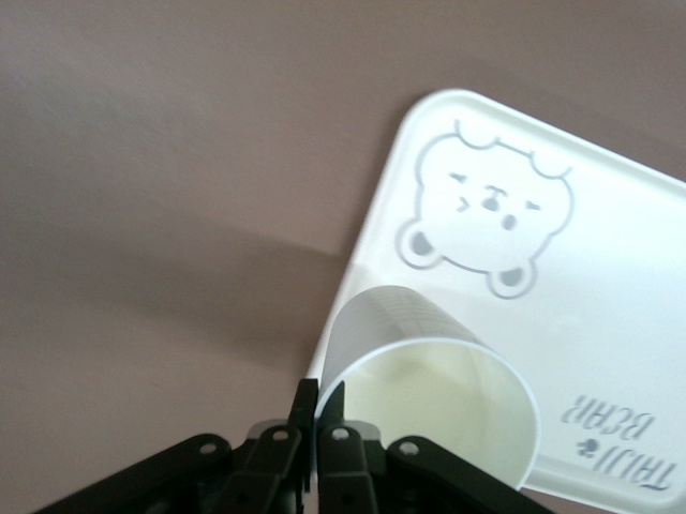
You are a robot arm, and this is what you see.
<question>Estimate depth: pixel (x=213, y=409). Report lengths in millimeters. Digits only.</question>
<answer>264</answer>
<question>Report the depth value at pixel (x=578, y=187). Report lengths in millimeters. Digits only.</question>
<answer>252</answer>
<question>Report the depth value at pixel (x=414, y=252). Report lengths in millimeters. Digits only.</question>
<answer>249</answer>
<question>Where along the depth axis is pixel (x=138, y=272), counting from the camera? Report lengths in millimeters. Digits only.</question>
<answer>243</answer>
